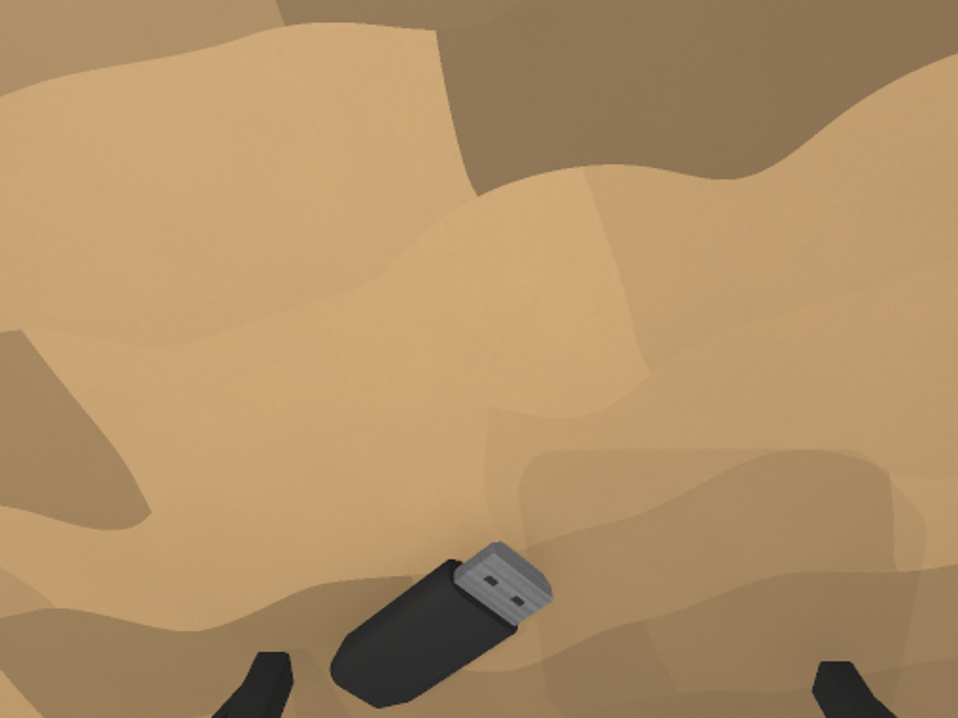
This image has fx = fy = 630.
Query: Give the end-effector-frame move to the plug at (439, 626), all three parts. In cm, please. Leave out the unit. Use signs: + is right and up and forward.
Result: -1.9, +1.5, -0.5
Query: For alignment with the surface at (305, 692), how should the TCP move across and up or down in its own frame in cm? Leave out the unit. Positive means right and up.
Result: -4.8, -1.3
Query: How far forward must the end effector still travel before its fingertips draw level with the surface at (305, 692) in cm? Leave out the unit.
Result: 0.6
